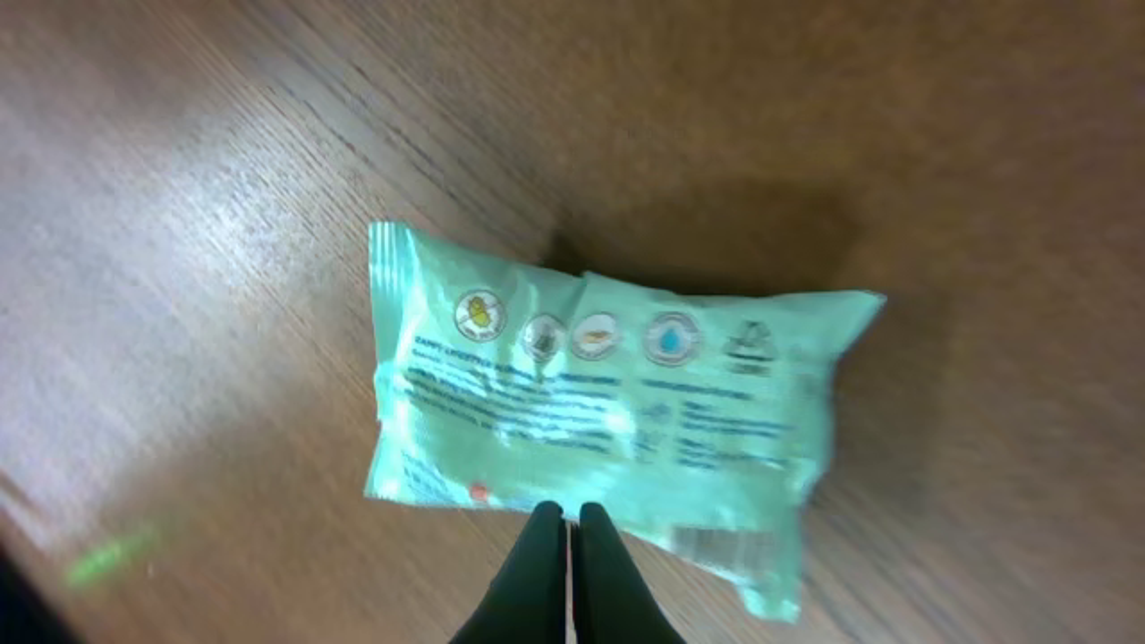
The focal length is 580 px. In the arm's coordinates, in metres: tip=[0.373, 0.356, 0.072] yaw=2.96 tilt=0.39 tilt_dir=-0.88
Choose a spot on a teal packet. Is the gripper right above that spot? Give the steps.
Teal packet: at (578, 390)
Spot straight below the gripper: (624, 437)
Error right in the image ≈ -0.011 m
Error up in the image ≈ 0.010 m
Image right, in the arm's axes = (cos(yaw), sin(yaw)) = (cos(2.96), sin(2.96)) = (-0.984, 0.181)
Image up, in the arm's axes = (-sin(yaw), cos(yaw)) = (-0.181, -0.984)
Move = error right * image right + error up * image up = -0.011 * (-0.984, 0.181) + 0.010 * (-0.181, -0.984) = (0.009, -0.012) m
Goal = tip + move = (0.373, 0.356) + (0.009, -0.012) = (0.382, 0.344) m
Length of the move = sqrt(0.009^2 + (-0.012)^2) = 0.015 m
Lined up (within 0.02 m)? 0.015 < 0.02, so yes
